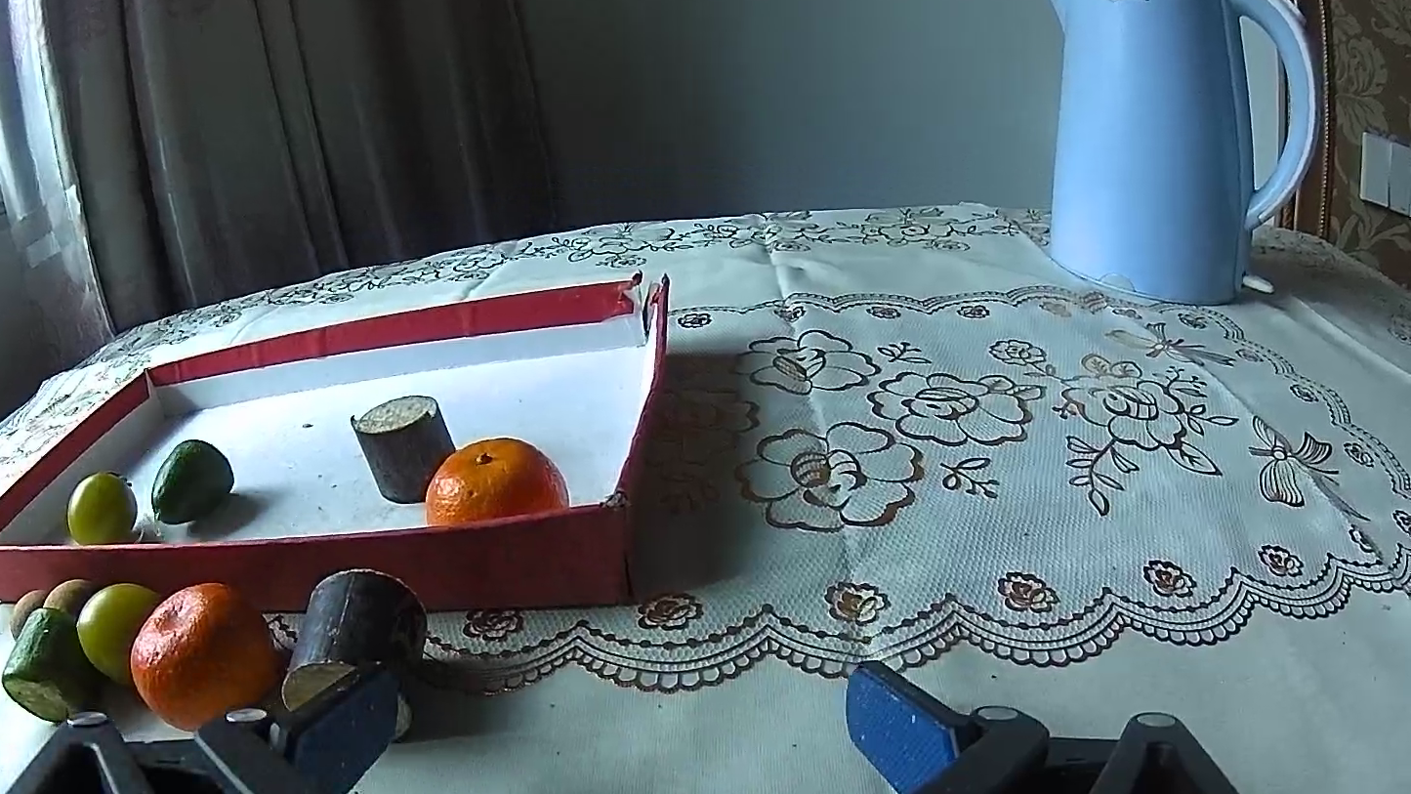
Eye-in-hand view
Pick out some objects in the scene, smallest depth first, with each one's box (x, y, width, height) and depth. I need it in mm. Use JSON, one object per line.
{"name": "dark cylindrical stem piece", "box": [282, 569, 145, 142], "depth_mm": 169}
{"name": "green cucumber piece", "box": [2, 606, 100, 117], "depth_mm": 171}
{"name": "small green fruit", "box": [76, 583, 85, 103], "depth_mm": 184}
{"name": "small brown nut", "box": [44, 579, 53, 39], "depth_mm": 203}
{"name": "dark cylindrical stem piece", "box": [352, 396, 103, 108], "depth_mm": 253}
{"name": "small green fruit", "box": [66, 473, 71, 73], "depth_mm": 254}
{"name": "green cucumber piece", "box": [150, 439, 84, 85], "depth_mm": 269}

